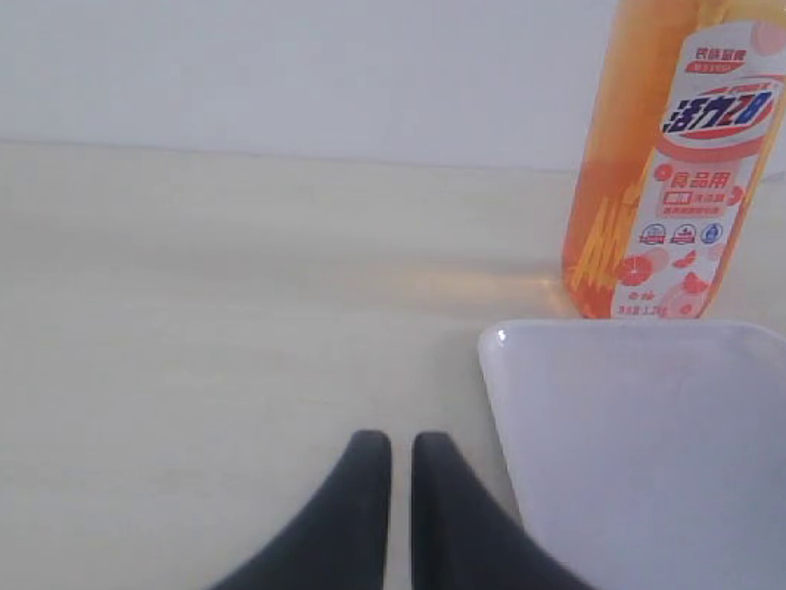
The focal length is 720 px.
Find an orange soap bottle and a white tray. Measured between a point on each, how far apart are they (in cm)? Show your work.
Orange soap bottle: pixel (683, 155), depth ≈ 40.6 cm
White tray: pixel (680, 481), depth ≈ 36.3 cm
Difference across the image ≈ 17.2 cm
Depth difference = 40.6 - 36.3 = 4.3 cm
Distance = sqrt(difference across the image^2 + depth difference^2) = sqrt(17.2^2 + 4.3^2) = 17.7 cm
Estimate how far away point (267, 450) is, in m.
0.366
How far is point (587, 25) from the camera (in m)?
0.599
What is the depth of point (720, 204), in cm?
42.6
